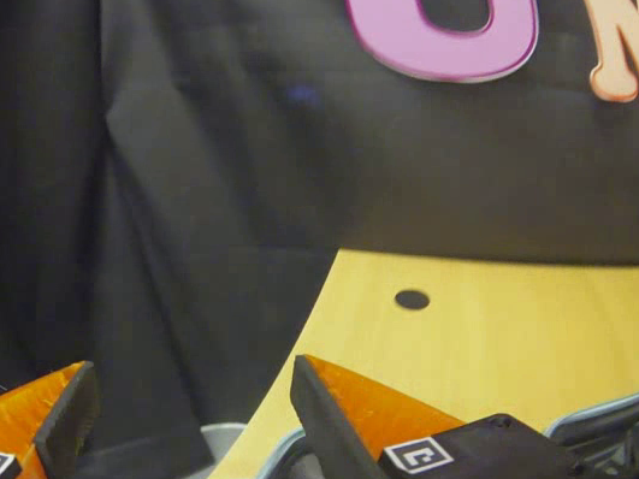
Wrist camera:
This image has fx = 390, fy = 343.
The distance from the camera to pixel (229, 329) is 77.3 cm.
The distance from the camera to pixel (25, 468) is 5.5 cm.
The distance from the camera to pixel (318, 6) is 46.8 cm.
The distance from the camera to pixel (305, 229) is 69.6 cm.
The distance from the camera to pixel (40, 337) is 47.0 cm.
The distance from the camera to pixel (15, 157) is 38.9 cm.
